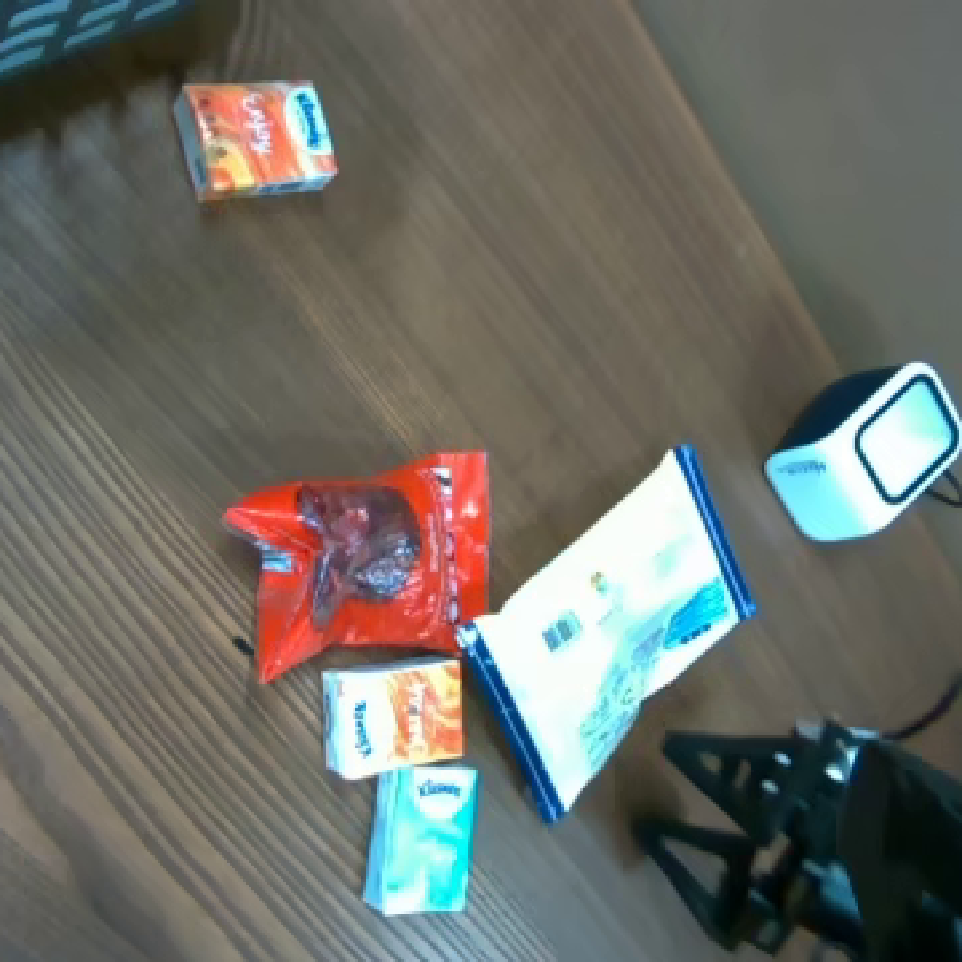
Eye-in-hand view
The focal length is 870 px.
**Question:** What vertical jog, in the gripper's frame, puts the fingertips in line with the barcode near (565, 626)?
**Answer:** 22.8 centimetres down

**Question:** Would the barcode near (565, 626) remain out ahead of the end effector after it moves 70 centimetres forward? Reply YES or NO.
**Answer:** NO

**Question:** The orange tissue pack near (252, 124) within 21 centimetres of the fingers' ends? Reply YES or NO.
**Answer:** NO

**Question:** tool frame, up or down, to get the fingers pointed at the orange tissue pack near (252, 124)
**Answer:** up

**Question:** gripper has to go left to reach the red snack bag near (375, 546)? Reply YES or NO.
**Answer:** YES

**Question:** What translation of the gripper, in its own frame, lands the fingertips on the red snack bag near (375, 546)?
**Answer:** 1.7 centimetres to the left, 14.3 centimetres down, 29.8 centimetres forward

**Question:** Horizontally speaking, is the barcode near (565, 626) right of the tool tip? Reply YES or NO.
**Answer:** YES

